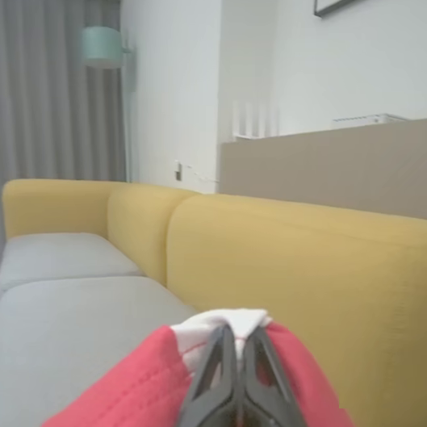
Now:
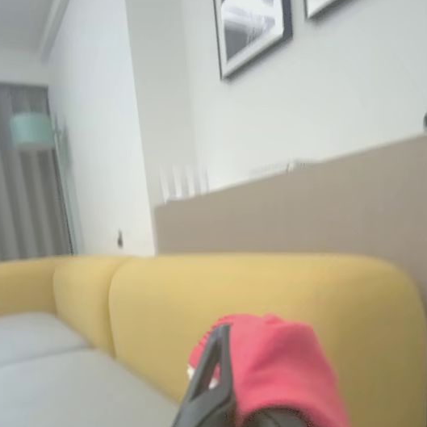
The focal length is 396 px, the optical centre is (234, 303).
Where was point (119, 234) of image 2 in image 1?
[178, 166]
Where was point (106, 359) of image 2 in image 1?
[158, 287]
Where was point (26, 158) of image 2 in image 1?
[91, 74]
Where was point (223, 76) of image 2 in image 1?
[316, 12]
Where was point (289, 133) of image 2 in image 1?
[379, 83]
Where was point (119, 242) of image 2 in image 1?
[178, 175]
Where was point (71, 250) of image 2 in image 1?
[125, 175]
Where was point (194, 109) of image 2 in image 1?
[277, 43]
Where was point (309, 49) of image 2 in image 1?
out of view
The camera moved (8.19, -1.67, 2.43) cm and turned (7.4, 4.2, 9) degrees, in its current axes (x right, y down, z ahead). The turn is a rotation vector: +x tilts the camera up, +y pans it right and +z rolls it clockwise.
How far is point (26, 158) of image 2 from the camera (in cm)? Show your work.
Match in image 1: (91, 74)
Lens distortion: too large to triangulate
Estimated depth ~ 318.4 cm
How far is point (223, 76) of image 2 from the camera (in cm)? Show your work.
Match in image 1: (316, 12)
Lens distortion: too large to triangulate
Estimated depth ~ 159.4 cm
